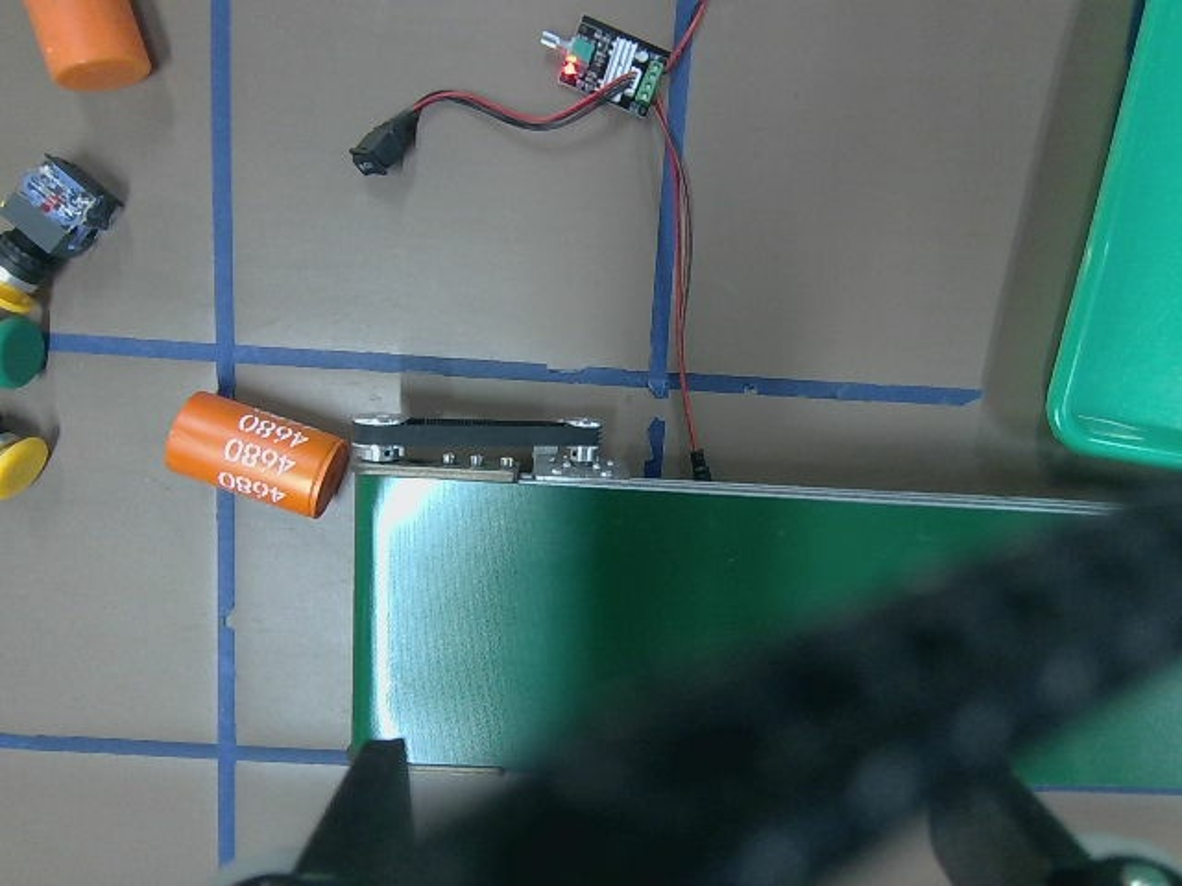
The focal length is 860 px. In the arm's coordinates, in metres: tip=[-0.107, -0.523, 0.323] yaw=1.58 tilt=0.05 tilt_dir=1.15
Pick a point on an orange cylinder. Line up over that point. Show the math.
Orange cylinder: pixel (265, 456)
Going straight down, the gripper lands at: (600, 492)
Offset right in the image ~ -0.171 m
Offset up in the image ~ 0.019 m
Image right, in the arm's axes = (cos(yaw), sin(yaw)) = (cos(1.58), sin(1.58)) = (-0.009, 1.000)
Image up, in the arm's axes = (-sin(yaw), cos(yaw)) = (-1.000, -0.009)
Move = offset right * image right + offset up * image up = -0.171 * (-0.009, 1.000) + 0.019 * (-1.000, -0.009) = (-0.017, -0.171) m
Goal = tip + move = (-0.107, -0.523) + (-0.017, -0.171) = (-0.124, -0.694) m
Distance to move = sqrt((-0.017)**2 + (-0.171)**2) = 0.172 m
Lined up to begin with (within 0.02 m)? 0.172 >= 0.02, so no
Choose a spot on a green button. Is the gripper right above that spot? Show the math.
Green button: pixel (23, 342)
Going straight down, the gripper lands at: (600, 492)
Offset right in the image ~ -0.301 m
Offset up in the image ~ 0.080 m
Image right, in the arm's axes = (cos(yaw), sin(yaw)) = (cos(1.58), sin(1.58)) = (-0.009, 1.000)
Image up, in the arm's axes = (-sin(yaw), cos(yaw)) = (-1.000, -0.009)
Move = offset right * image right + offset up * image up = -0.301 * (-0.009, 1.000) + 0.080 * (-1.000, -0.009) = (-0.077, -0.302) m
Goal = tip + move = (-0.107, -0.523) + (-0.077, -0.302) = (-0.184, -0.825) m
Distance to move = sqrt((-0.077)**2 + (-0.302)**2) = 0.312 m
Lined up (within 0.02 m)? 0.312 >= 0.02, so no
